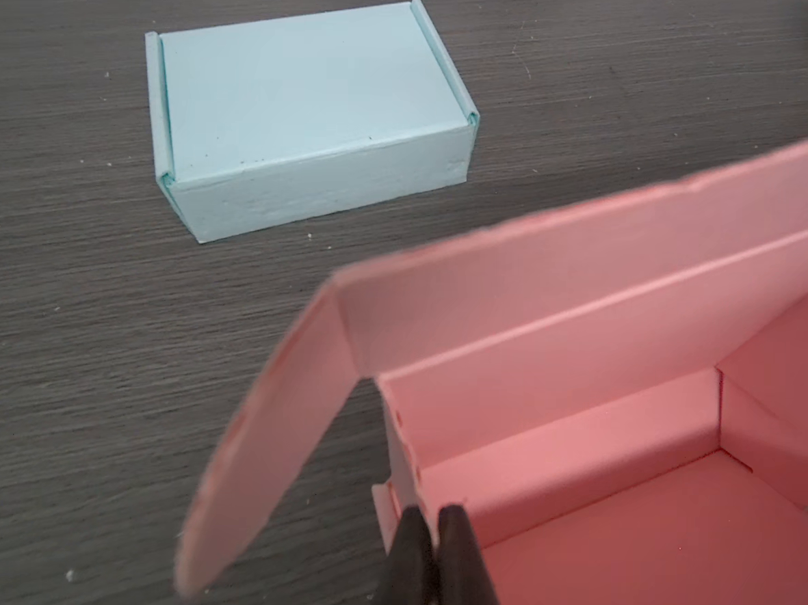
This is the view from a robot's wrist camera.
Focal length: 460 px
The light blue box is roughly 15 cm across.
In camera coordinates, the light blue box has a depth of 23 cm.
